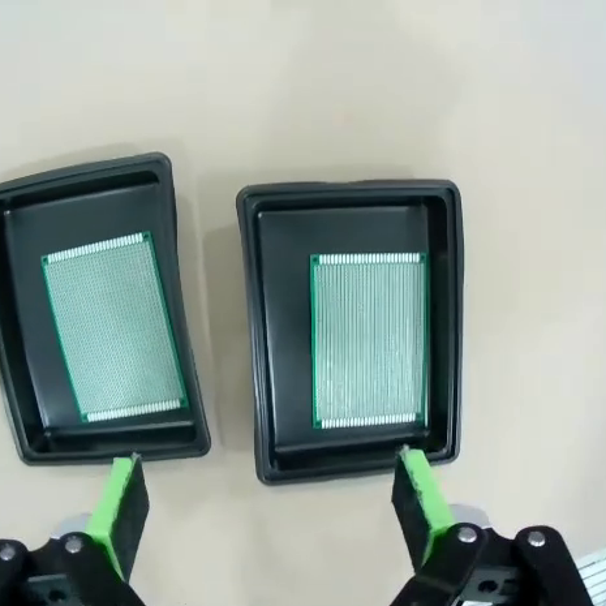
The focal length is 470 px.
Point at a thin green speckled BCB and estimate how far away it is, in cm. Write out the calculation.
Location: (110, 327)
Opposite edges: (93, 244), (133, 414)
Span in pixels = √((133 - 93)² + (414 - 244)²) = 175 px
Physical span ≈ 11.8 cm
Depth = focal length × physical span / span in pixels = 470 × 11.8 / 175 = 31.7 cm
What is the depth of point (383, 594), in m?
0.353
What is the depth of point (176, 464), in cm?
32.1
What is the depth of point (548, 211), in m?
0.306
